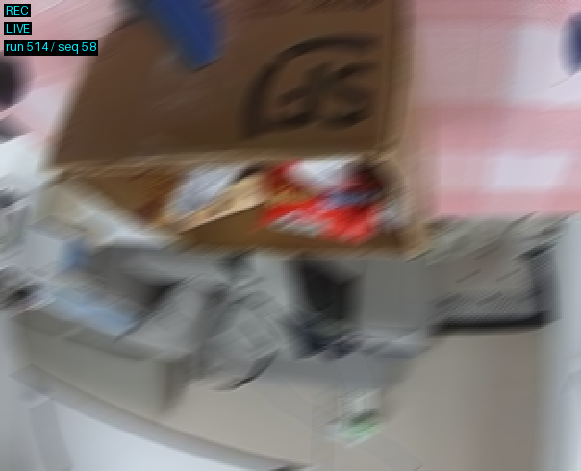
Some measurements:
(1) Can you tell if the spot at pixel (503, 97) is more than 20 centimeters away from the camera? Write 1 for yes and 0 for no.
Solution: 1
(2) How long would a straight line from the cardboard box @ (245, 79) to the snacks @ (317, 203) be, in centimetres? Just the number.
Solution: 9.1
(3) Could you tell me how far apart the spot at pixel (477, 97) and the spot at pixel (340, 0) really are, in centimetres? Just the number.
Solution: 17.8
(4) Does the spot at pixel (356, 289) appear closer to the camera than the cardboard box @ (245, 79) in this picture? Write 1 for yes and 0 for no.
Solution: 0
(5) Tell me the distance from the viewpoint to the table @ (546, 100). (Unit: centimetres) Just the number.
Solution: 30.0
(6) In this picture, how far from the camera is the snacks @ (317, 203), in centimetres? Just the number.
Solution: 25.8
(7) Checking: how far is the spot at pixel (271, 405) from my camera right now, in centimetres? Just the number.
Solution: 229.2
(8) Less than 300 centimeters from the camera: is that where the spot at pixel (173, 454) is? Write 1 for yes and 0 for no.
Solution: 1
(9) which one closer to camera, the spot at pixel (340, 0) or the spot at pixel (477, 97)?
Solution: spot at pixel (340, 0)
